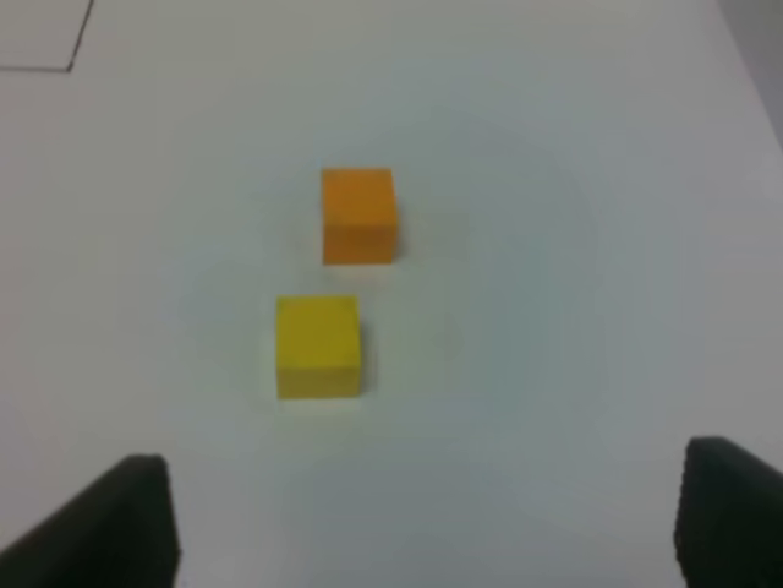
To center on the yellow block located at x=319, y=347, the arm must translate left.
